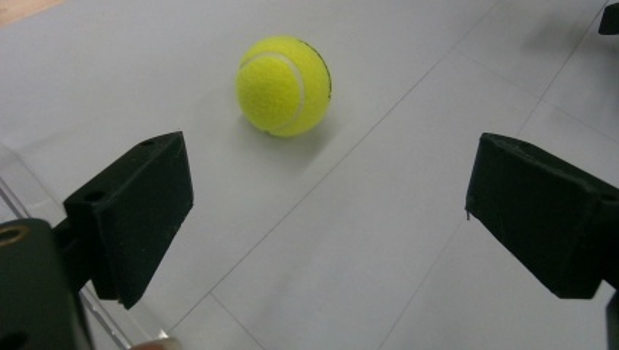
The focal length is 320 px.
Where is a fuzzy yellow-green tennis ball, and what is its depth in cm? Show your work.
Pixel: (282, 76)
Opposite edges: (283, 37), (283, 136)
Size in the image = 136 − 37 = 99 px
Real size ≈ 6.3 cm
Distance = focal length × real size ÷ size in the image = 320 × 6.3 ÷ 99 = 20.4 cm
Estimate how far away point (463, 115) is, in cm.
27.0
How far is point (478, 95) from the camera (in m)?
0.285
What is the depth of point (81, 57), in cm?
26.2
